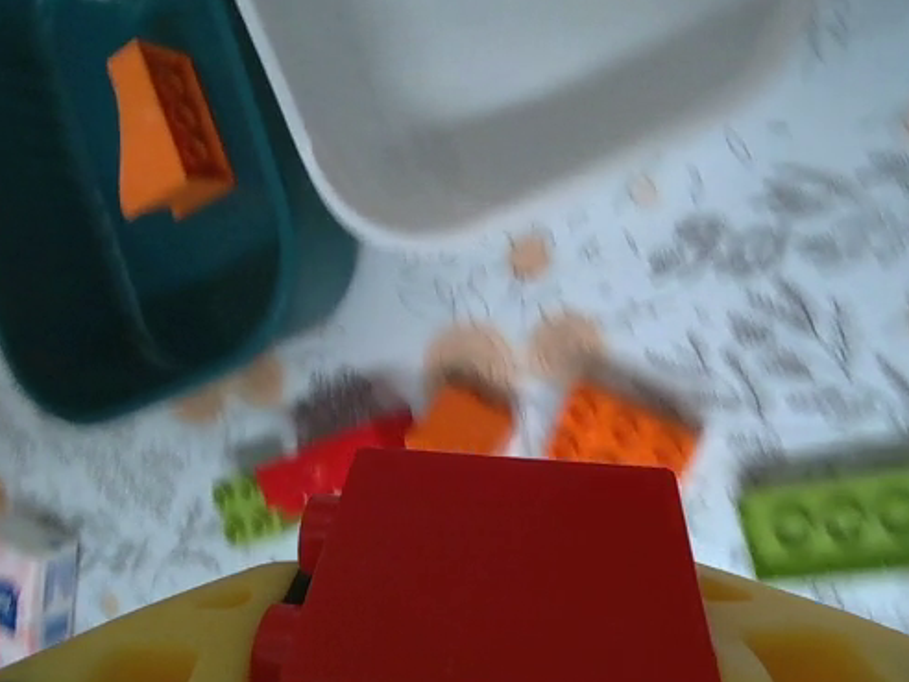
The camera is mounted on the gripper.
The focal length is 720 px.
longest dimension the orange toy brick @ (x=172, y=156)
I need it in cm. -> about 7.4 cm
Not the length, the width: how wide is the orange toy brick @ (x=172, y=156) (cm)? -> about 3.9 cm
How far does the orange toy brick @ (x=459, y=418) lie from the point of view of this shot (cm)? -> about 27.4 cm
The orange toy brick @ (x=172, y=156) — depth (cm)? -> about 29.8 cm
